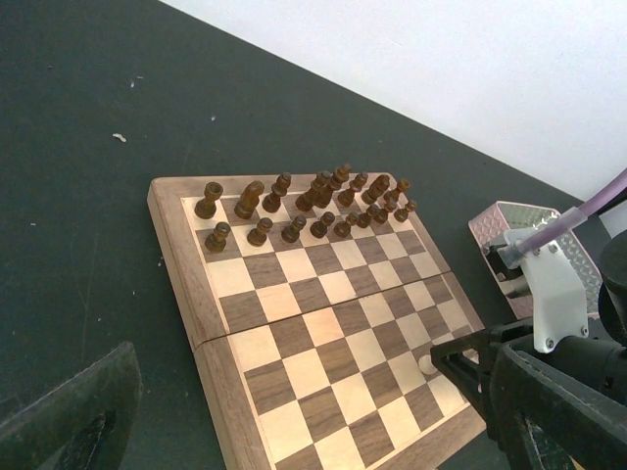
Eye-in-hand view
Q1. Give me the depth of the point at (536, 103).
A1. 67.2 cm

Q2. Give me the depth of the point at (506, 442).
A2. 8.8 cm

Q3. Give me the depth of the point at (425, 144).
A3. 62.8 cm

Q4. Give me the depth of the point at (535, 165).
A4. 79.1 cm

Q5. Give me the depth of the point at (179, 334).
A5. 28.0 cm

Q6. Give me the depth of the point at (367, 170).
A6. 50.6 cm

